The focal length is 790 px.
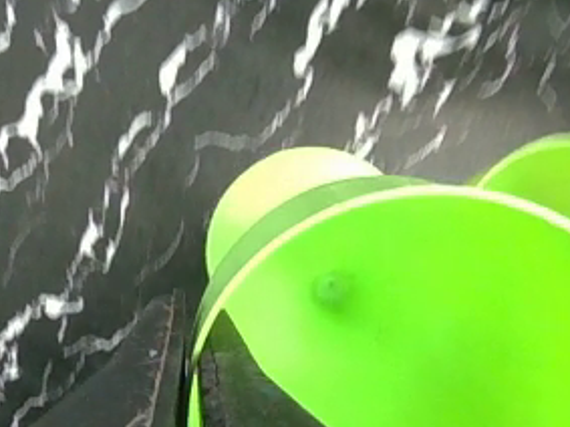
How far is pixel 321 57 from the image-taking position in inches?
16.98

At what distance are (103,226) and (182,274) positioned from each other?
1.91 inches

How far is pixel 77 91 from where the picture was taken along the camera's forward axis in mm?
414

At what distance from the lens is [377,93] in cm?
43.3

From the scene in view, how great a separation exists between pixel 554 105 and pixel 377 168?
4.09 inches

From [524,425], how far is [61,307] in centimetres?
28.5

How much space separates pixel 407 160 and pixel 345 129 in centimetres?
3.7

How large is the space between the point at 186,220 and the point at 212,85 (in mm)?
74

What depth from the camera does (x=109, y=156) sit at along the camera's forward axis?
41.2 cm

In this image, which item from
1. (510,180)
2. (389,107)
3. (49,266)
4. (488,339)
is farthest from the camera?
(389,107)

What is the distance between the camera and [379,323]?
0.197 meters

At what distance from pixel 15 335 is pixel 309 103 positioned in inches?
7.76

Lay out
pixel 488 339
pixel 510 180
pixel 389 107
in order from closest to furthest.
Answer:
pixel 488 339 → pixel 510 180 → pixel 389 107

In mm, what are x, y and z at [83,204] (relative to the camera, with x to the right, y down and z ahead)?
(-106, -5, 408)

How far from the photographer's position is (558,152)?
0.272m

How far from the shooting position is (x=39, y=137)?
409mm

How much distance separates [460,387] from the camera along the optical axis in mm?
182

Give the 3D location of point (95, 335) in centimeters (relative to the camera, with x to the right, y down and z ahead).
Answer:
(-9.8, 6.3, 40.1)

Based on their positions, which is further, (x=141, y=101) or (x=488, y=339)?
(x=141, y=101)

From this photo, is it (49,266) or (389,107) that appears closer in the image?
(49,266)

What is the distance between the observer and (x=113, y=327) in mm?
403

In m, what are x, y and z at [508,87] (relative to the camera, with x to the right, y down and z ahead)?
(0.120, -0.068, 0.442)

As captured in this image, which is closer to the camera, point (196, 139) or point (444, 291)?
point (444, 291)
